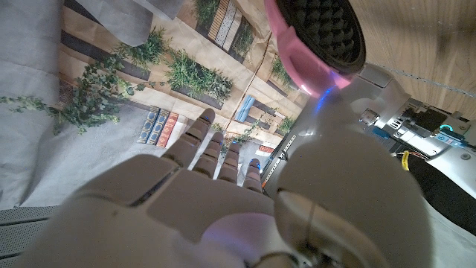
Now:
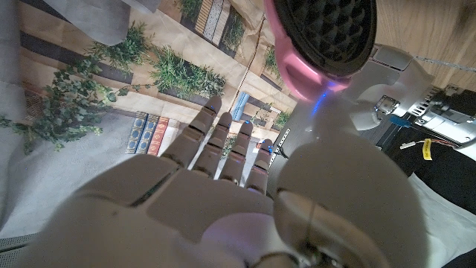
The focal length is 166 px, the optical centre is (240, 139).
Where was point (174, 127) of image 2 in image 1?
[182, 123]
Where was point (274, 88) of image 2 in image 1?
[280, 94]
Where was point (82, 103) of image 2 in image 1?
[105, 95]
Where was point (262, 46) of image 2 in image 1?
[270, 54]
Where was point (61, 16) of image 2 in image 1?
[95, 19]
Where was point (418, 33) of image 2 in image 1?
[408, 55]
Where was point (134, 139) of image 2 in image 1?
[146, 130]
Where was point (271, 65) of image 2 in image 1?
[278, 72]
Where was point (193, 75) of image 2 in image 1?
[203, 77]
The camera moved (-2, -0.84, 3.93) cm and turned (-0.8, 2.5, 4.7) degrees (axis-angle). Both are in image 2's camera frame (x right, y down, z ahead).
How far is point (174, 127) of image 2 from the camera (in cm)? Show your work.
Same point in image 1: (182, 123)
Lens distortion: small
With the camera's turn undone = (182, 123) rotated by (0.8, -2.5, -4.7) degrees = (172, 126)
Shift in x = 172 - 174 = -2 px, too small to triangulate
Depth by eye ≈ 58.5 cm
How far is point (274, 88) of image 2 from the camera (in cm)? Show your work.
Same point in image 1: (280, 94)
Lens distortion: small
With the camera's turn undone = (280, 94) rotated by (0.8, -2.5, -4.7) degrees = (269, 89)
Shift in x = 269 - 274 = -5 px, too small to triangulate
Depth by eye ≈ 78.6 cm
